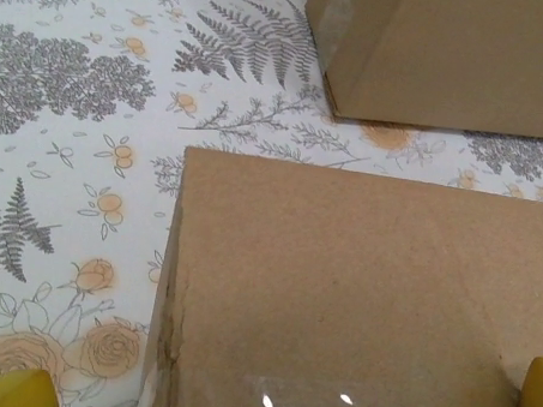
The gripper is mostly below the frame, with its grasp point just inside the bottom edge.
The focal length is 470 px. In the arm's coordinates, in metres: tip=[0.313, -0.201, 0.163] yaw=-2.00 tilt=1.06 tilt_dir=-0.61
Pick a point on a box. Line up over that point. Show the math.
Box: pixel (470, 29)
Going straight down, the gripper lands at: (287, 388)
Offset right in the picture ~ 0.139 m
Offset up in the picture ~ 0.236 m
Picture right, in the arm's axes = (cos(yaw), sin(yaw)) = (cos(-2.00), sin(-2.00)) = (-0.416, -0.909)
Picture up, in the arm's axes = (-sin(yaw), cos(yaw)) = (0.909, -0.416)
Move = offset right * picture right + offset up * picture up = 0.139 * (-0.416, -0.909) + 0.236 * (0.909, -0.416) = (0.157, -0.225) m
Goal = tip + move = (0.313, -0.201) + (0.157, -0.225) = (0.470, -0.426) m
Distance to move = sqrt(0.157**2 + (-0.225)**2) = 0.274 m
Lined up before moving (within 0.02 m)? 0.274 >= 0.02, so no
